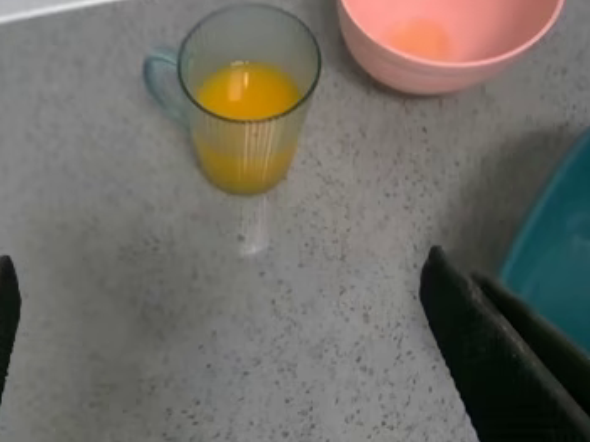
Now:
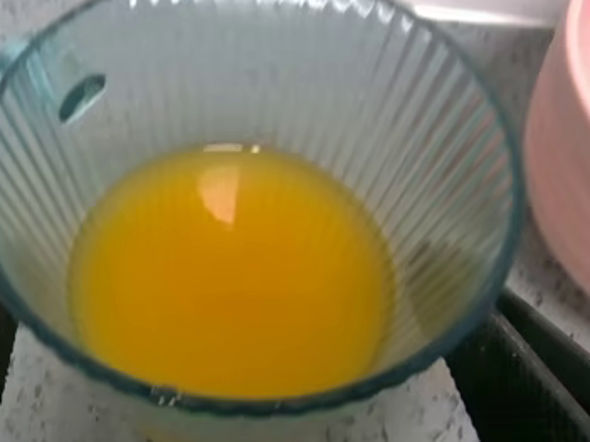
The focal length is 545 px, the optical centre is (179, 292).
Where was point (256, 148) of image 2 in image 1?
[244, 64]
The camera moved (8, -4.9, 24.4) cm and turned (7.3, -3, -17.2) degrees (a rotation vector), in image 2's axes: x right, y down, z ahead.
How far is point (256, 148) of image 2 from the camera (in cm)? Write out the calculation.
In image 1: (244, 64)
Lens distortion: small
Corrected for the turn = (244, 64) rotated by (-7.3, 3, 17.2) degrees = (322, 171)
Parallax in x = 322 − 256 = 66 px
Pixels from centre = 322 − 179 = 143 px
Depth = (focal length × move right − pixels from centre × move ahead) ÷ parallax = (545 × 8 − 143 × 24.4) ÷ 66 = (4360 − 3489.2) ÷ 66 = 870.8 ÷ 66 = 13.2 cm
